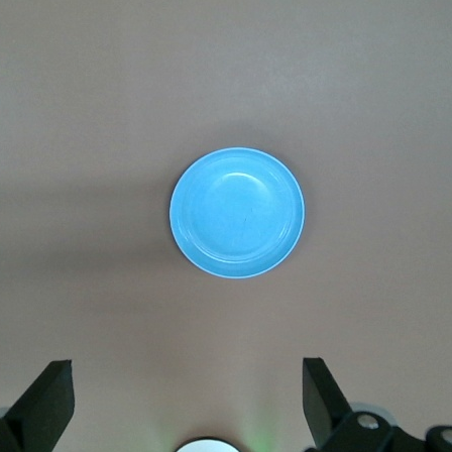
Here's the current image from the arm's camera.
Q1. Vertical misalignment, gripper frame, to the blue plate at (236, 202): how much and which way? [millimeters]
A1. Up by 42 mm.

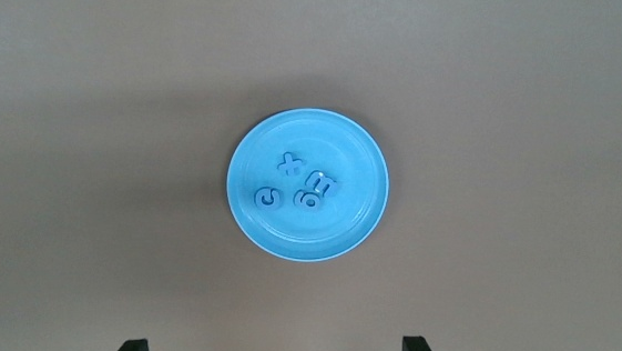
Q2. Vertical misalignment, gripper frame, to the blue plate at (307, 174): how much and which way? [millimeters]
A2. Up by 33 mm.

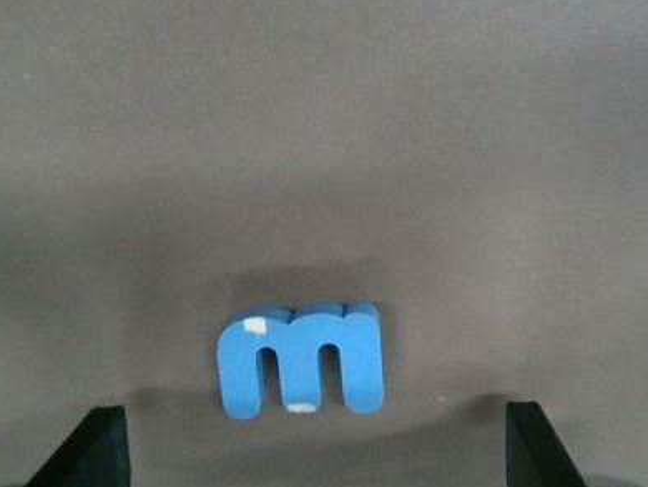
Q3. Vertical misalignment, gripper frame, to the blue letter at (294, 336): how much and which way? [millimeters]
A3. Up by 28 mm.

